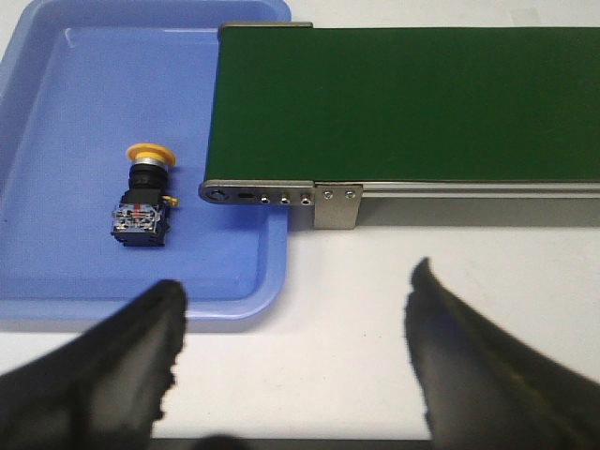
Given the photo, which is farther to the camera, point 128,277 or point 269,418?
point 128,277

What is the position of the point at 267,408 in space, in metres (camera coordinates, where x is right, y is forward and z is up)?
(-0.022, 0.307, -0.136)

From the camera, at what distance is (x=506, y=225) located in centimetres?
37.0

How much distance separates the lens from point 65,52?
462 mm

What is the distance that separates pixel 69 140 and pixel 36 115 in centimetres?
4.4

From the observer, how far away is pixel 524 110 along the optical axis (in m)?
0.339

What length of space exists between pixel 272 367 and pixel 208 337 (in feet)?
0.164

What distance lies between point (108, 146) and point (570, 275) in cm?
39.3

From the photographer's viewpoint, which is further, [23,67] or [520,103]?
[23,67]

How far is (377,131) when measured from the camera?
331mm

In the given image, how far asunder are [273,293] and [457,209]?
16.9 centimetres

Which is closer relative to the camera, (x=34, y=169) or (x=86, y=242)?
(x=86, y=242)

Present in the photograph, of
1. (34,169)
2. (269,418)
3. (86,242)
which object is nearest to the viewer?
(269,418)

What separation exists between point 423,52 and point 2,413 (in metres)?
0.366

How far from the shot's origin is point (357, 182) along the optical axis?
0.309 metres

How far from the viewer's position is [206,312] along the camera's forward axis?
1.009 ft

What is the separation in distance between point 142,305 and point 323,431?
0.243 meters

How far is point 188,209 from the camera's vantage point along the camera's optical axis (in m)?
0.376

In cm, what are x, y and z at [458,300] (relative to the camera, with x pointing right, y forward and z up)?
(3.3, 9.7, -2.0)

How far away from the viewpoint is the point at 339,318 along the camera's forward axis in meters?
0.336

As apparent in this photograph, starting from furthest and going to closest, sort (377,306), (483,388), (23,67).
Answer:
(23,67), (377,306), (483,388)

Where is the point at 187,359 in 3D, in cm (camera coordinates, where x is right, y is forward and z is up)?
(-7.8, 32.1, -10.8)

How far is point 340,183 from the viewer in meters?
0.310
